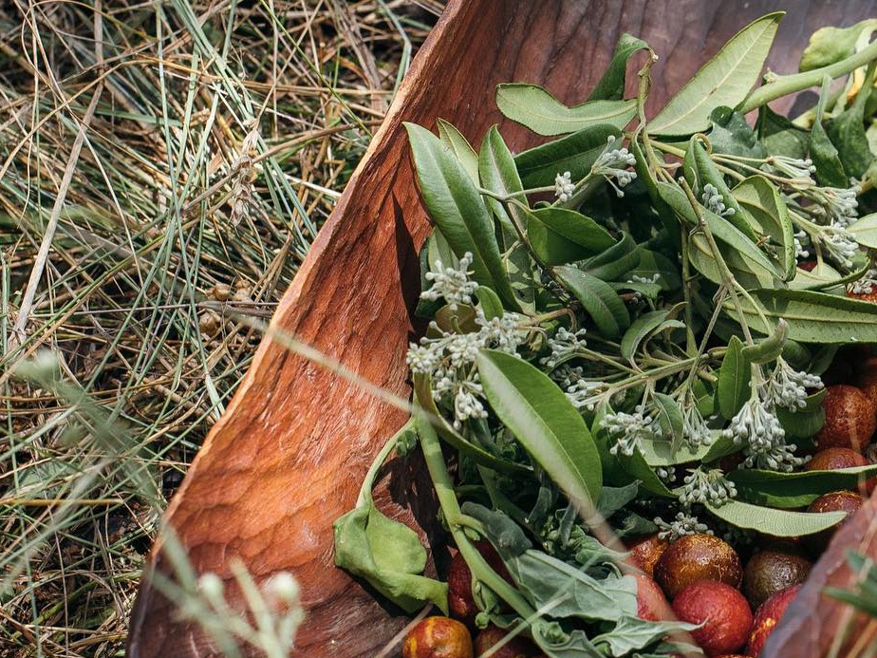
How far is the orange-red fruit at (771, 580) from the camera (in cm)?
76.4
